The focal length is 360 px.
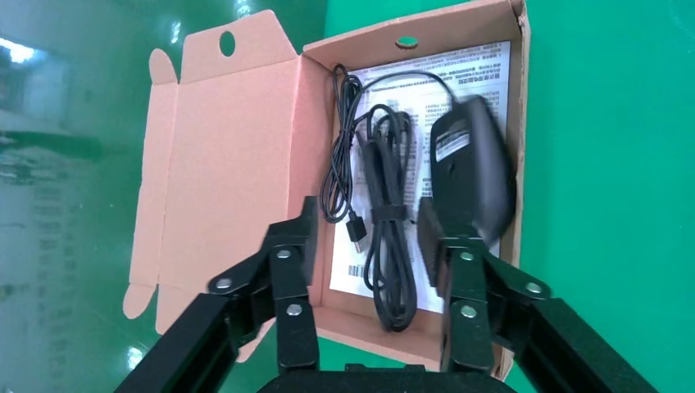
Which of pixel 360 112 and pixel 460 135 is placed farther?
pixel 360 112

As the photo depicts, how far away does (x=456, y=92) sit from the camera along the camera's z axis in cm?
26.3

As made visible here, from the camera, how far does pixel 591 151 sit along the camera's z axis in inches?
8.67

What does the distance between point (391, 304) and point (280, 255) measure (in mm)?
170

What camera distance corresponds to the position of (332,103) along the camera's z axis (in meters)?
0.33

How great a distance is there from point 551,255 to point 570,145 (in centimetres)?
7.2

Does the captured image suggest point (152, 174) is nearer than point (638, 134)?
No

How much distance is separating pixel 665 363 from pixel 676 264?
0.06 m

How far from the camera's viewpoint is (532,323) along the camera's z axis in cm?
10.0

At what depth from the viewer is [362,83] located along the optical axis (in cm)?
31.0

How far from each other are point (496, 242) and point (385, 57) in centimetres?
16.9

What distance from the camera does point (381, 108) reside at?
289 mm

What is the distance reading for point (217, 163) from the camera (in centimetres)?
34.8

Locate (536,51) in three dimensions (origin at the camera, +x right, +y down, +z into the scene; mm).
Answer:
(127, -101, 239)

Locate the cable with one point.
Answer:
(388,212)

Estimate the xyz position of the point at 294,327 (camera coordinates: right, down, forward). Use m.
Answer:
(-0.013, 0.032, 0.089)

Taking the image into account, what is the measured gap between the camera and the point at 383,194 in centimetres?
27.9

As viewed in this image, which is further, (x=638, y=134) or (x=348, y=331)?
(x=348, y=331)
